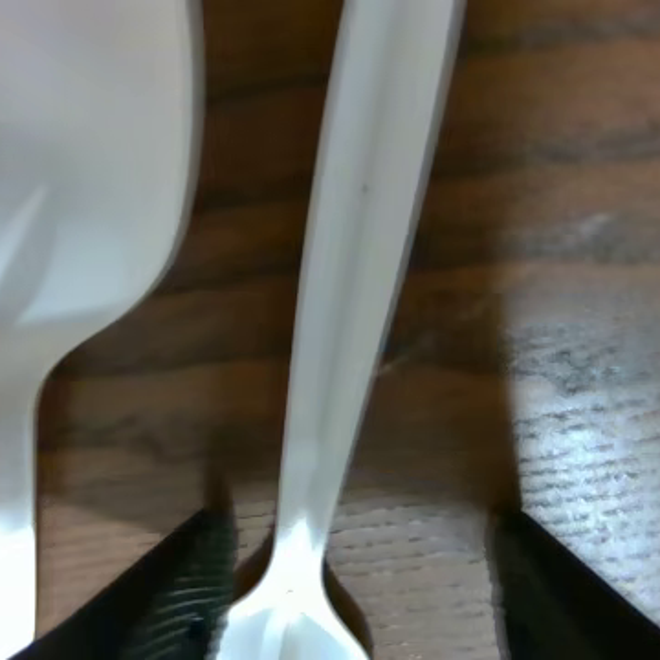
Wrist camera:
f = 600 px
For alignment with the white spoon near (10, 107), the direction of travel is left.
